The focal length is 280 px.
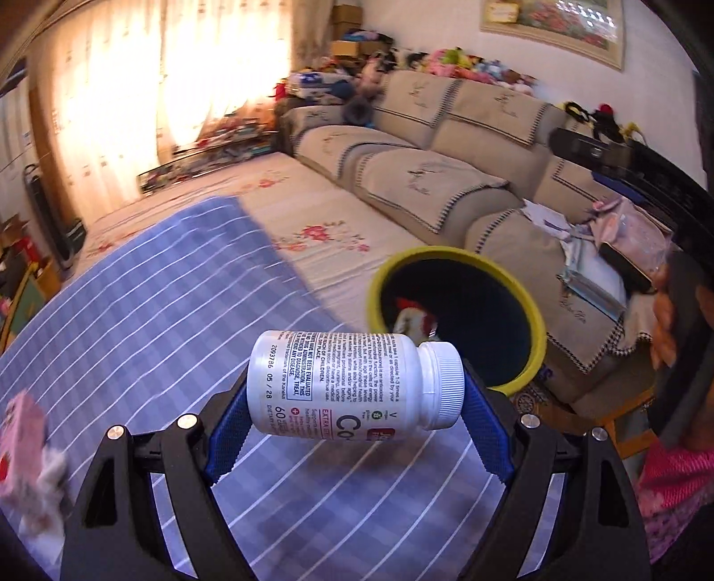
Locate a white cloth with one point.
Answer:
(45, 505)

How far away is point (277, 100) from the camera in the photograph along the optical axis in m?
1.92

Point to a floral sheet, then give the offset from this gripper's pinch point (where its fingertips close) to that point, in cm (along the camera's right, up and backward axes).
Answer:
(313,215), offset (-21.3, 43.6, -121.5)

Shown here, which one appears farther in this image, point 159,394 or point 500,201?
point 500,201

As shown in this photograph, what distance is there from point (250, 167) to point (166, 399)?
2109 millimetres

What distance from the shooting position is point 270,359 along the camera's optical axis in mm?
95

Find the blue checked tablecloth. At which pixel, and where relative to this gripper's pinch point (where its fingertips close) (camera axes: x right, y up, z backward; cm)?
(134, 313), offset (-22.3, 1.6, -8.1)

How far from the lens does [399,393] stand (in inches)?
3.63

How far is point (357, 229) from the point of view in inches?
49.66

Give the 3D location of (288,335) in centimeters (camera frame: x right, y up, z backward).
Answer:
(-2.7, -1.6, -10.6)

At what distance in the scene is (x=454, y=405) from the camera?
0.09 m

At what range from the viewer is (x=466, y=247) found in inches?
38.67

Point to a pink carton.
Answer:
[18, 429]

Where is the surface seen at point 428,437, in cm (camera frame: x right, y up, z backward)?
(4.9, -9.7, -16.4)

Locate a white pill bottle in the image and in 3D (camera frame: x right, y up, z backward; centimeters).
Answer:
(353, 385), at (-0.1, -3.1, -9.2)

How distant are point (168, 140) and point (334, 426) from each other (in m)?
2.74

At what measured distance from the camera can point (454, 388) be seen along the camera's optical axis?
9.4 centimetres

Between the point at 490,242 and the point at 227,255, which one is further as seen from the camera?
the point at 490,242

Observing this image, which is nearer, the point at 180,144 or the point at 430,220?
the point at 430,220

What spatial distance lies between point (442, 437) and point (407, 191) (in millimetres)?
1120

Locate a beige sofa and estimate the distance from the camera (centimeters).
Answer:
(424, 179), 108.4 centimeters

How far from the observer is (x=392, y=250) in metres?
1.16

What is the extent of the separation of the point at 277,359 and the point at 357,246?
109.6cm
